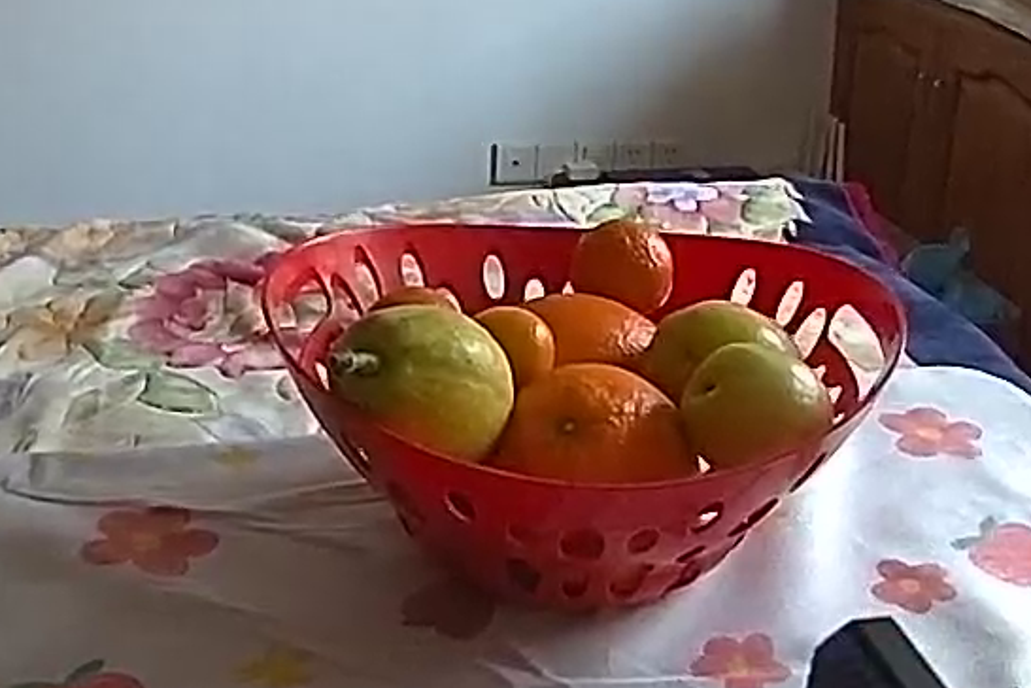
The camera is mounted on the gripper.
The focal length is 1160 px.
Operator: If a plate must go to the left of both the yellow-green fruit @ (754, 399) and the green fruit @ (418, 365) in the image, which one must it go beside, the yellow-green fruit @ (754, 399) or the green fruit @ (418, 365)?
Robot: the green fruit
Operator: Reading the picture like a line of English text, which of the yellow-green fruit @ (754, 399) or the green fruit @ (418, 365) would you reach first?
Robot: the green fruit
